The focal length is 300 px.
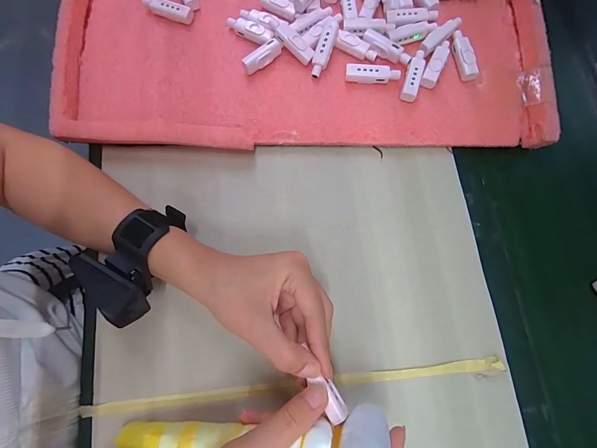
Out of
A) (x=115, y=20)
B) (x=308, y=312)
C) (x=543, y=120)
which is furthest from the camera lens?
(x=115, y=20)

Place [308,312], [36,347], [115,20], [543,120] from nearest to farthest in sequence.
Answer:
[308,312]
[36,347]
[543,120]
[115,20]

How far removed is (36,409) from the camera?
0.240 meters

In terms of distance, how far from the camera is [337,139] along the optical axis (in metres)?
0.310

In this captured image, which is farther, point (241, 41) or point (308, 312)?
point (241, 41)

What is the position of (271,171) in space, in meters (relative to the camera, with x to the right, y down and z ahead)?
(-0.029, -0.055, 0.317)

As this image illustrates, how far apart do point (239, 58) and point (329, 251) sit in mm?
232

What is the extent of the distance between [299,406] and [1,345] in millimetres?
192

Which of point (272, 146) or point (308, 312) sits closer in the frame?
point (308, 312)

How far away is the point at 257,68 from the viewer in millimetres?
322

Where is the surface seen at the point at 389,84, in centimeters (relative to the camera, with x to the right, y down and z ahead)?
(9.6, -14.8, 31.8)

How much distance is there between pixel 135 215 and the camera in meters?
0.246

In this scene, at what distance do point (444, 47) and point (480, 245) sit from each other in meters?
0.214

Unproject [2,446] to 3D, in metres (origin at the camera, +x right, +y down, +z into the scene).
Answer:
(-0.168, 0.126, 0.171)

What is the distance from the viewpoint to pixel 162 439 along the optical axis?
0.757ft

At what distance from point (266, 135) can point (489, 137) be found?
231 mm

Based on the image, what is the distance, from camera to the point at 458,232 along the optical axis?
30.2 cm

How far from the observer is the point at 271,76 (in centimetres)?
32.6

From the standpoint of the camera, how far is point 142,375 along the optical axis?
0.271 metres

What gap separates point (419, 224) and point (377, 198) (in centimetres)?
5.0

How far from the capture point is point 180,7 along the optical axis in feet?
1.073

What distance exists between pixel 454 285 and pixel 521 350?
0.082m

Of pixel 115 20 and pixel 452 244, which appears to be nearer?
pixel 452 244
